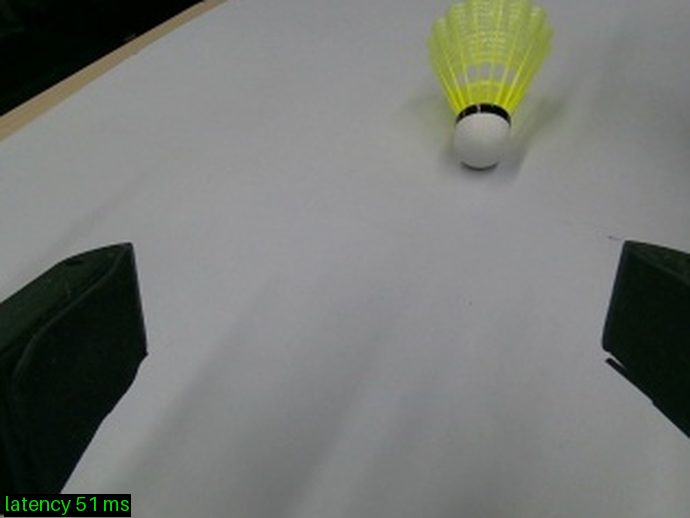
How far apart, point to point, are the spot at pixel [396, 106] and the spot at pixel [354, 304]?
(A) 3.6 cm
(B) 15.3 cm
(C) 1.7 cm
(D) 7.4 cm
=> B
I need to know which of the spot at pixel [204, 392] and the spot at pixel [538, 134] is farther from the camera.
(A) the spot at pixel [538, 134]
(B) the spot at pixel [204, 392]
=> A
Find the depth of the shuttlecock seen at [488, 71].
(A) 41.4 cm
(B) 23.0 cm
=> B
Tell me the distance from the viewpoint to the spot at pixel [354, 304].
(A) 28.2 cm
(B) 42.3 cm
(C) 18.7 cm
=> C
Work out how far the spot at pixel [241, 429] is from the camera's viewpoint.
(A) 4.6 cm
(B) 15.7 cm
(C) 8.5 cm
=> B
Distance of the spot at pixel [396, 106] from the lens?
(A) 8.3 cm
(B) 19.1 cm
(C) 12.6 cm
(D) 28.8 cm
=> D
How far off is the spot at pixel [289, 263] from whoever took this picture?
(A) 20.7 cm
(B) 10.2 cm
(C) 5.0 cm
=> A
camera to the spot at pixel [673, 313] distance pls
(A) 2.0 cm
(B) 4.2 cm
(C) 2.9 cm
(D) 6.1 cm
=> D
